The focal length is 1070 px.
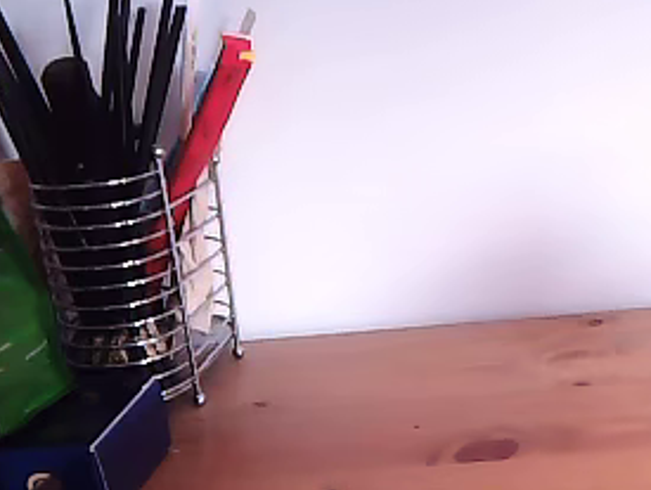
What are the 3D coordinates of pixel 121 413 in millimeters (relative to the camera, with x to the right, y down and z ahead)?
(-114, 95, 608)

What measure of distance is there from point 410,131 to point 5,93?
273mm

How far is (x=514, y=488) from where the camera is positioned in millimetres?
555

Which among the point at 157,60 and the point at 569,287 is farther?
the point at 569,287

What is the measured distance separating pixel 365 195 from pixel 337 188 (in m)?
0.021

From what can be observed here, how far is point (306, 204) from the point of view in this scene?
0.794 m

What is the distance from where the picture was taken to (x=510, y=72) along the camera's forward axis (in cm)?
75.6

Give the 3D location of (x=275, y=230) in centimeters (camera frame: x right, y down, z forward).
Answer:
(-3.6, -1.0, 80.1)

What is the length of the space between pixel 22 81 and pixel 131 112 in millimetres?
63

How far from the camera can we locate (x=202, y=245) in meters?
0.776

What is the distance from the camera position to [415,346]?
2.665 ft

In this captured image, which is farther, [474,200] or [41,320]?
[474,200]

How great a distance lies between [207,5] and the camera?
2.484ft

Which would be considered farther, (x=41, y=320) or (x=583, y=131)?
(x=583, y=131)

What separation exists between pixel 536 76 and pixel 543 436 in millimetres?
272

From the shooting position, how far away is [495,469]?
0.581 meters

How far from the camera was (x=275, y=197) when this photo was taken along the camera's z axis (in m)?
0.794

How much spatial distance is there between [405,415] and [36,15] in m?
0.367

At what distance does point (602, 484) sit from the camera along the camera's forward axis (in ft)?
1.776

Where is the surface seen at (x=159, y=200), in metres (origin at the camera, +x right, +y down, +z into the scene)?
(-0.102, -0.027, 0.683)
